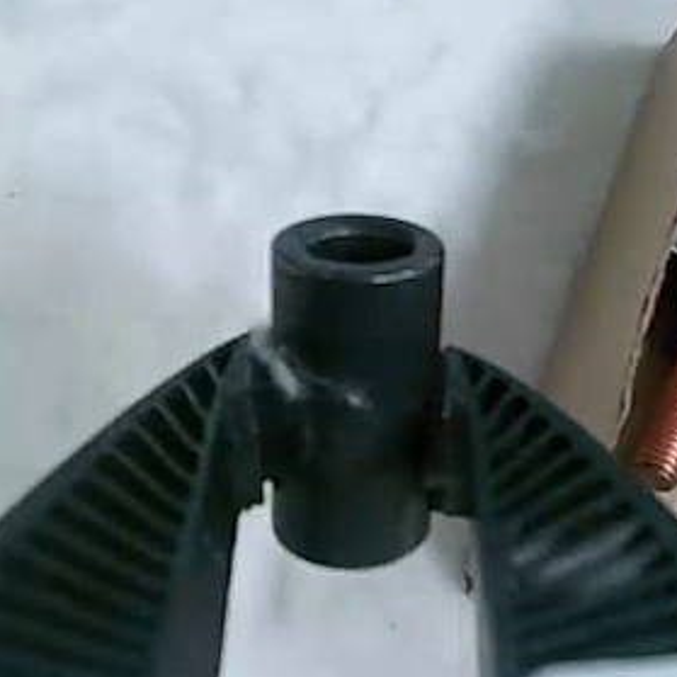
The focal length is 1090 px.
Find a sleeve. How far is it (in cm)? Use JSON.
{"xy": [357, 357], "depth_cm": 12.6}
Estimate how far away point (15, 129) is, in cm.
20.3
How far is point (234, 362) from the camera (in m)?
0.13
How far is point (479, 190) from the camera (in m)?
0.23
